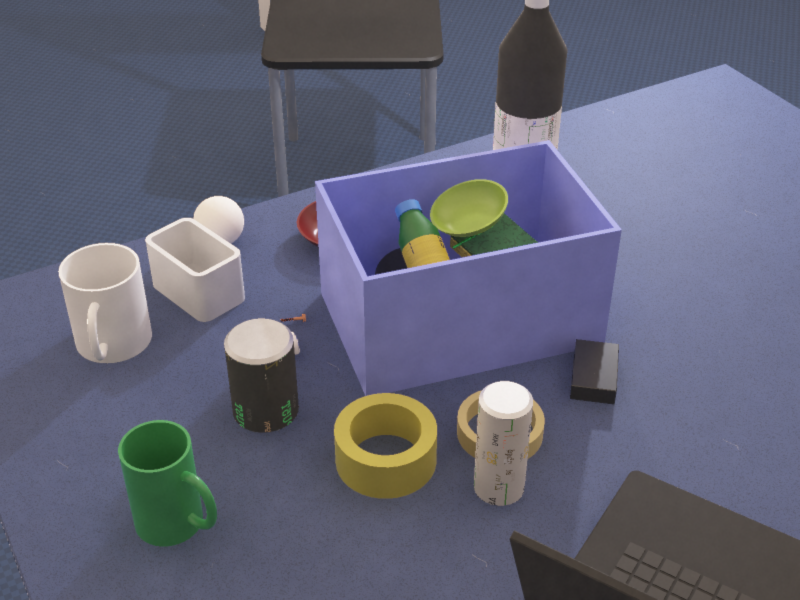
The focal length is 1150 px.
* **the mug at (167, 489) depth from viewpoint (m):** 1.10
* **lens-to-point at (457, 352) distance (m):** 1.32
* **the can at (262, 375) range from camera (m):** 1.21
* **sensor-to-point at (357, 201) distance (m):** 1.38
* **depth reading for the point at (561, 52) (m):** 1.46
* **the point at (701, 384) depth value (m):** 1.33
